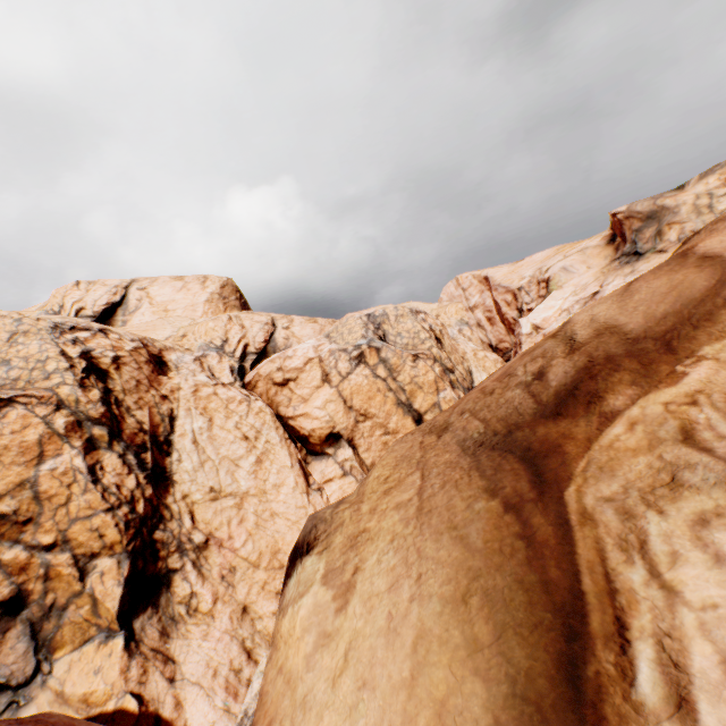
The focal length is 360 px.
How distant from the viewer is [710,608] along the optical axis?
2.16 m

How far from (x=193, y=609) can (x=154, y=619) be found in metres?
1.84

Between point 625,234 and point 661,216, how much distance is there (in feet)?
10.1

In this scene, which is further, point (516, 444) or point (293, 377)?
point (293, 377)

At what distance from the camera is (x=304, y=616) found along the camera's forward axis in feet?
10.5

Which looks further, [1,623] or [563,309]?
[563,309]

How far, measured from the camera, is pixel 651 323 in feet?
14.6

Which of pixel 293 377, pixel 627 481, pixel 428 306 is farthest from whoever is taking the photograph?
pixel 428 306

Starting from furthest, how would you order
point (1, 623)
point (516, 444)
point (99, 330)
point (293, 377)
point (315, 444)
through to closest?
1. point (293, 377)
2. point (315, 444)
3. point (99, 330)
4. point (1, 623)
5. point (516, 444)

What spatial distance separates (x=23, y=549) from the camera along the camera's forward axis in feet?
54.1

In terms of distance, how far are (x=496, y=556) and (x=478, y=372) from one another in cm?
4107

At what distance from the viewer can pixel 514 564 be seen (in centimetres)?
283

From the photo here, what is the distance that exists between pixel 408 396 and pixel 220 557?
1906 cm

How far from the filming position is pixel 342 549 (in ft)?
12.1

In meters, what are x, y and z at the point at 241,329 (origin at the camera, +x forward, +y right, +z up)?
(34.28, -11.52, 3.16)

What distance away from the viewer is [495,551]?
9.77ft

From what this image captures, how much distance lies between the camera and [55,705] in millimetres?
15422

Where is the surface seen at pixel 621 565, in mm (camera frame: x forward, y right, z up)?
(2605, 1852, -1453)

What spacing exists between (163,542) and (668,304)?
24.1 meters

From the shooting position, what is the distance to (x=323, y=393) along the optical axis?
3144cm

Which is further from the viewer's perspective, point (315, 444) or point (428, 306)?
point (428, 306)

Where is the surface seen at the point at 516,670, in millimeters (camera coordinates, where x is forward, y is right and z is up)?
(2229, 944, -1891)

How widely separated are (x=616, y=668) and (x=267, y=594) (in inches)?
930
